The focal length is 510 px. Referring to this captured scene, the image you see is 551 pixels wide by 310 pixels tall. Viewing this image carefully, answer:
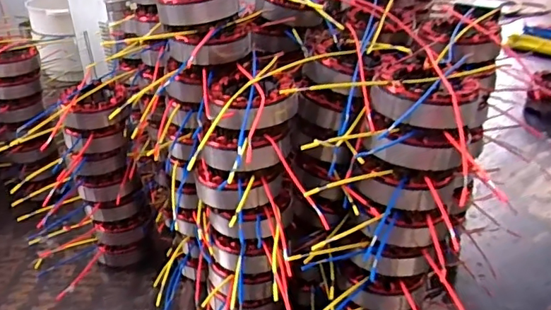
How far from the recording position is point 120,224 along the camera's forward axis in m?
0.679

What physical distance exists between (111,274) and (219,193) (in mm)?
315

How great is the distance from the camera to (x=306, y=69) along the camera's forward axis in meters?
0.552

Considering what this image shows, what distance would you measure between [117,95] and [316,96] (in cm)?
24.3

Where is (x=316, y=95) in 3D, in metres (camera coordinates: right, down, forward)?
(0.039, -0.062, 0.540)

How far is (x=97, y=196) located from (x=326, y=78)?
329 millimetres

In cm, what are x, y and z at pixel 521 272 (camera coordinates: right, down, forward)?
(29.3, 14.2, 68.8)

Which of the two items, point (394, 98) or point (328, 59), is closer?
point (394, 98)

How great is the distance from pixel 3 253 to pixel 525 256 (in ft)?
2.371

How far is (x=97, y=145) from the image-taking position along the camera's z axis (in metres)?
0.615

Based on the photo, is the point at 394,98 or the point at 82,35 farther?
the point at 82,35

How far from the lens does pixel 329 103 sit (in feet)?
1.740

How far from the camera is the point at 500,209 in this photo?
2.592 ft

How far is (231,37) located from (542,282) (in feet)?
1.569

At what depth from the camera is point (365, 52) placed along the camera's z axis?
22.03 inches

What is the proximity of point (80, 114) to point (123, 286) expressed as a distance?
252 mm

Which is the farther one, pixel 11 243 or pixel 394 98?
pixel 11 243

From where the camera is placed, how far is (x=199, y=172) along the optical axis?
0.499 meters

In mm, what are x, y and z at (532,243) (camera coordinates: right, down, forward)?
(329, 115, 742)

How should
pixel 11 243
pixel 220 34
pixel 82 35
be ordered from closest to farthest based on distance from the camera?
pixel 220 34
pixel 11 243
pixel 82 35

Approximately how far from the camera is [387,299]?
530mm

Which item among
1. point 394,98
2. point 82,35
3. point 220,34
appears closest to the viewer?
point 394,98

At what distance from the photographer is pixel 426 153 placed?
473 millimetres
